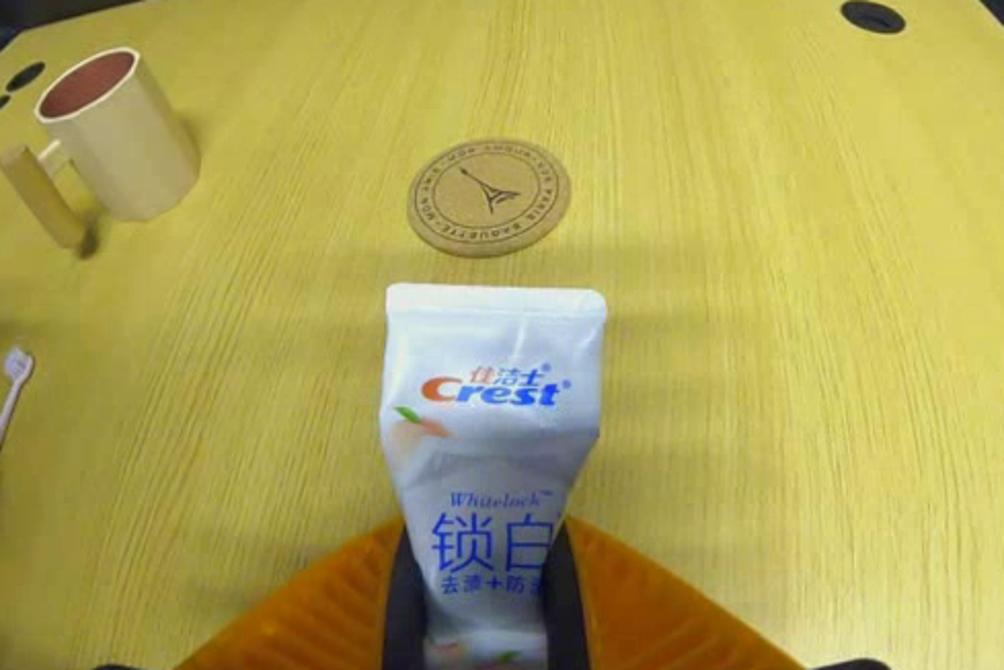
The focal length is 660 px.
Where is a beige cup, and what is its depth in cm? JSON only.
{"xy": [105, 114], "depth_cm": 34.7}
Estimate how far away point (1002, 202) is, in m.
0.32
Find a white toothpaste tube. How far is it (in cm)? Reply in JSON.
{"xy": [506, 488], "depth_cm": 11.6}
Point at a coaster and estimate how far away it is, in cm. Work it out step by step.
Position in the image: (487, 196)
Endpoints: (411, 197), (567, 197)
Span in pixels = 567 − 411 = 156 px
Actual span ≈ 9.0 cm
Distance from the camera = focal length × actual span / span in pixels = 660 × 9.0 / 156 = 38.1 cm
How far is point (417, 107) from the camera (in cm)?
44.5
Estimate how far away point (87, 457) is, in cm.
28.9
